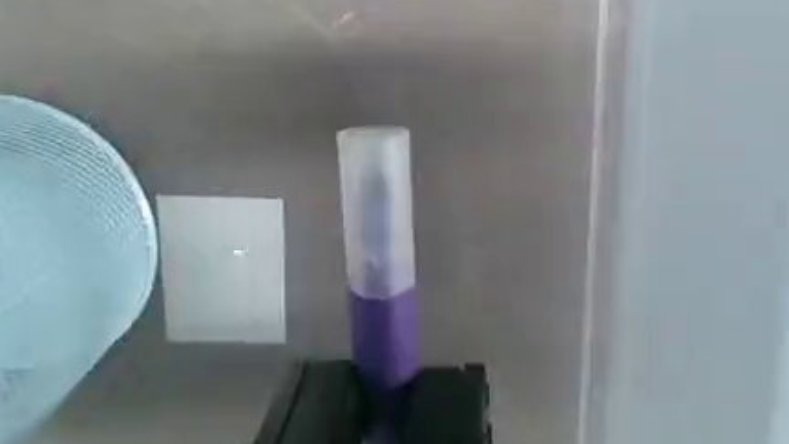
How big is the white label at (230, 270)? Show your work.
Real size ≈ 3.5 cm
Endpoints: (161, 270), (284, 270)
Size in the image = 284 − 161 = 123 px
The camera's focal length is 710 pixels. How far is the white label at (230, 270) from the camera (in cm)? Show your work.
Distance = focal length × real size / size in the image = 710 × 3.5 / 123 = 20.2 cm
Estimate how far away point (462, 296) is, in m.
0.211
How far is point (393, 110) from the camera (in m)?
0.196
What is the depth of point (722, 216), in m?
0.209
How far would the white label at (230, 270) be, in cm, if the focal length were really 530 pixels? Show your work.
Distance = focal length × real size / size in the image = 530 × 3.5 / 123 = 15.1 cm
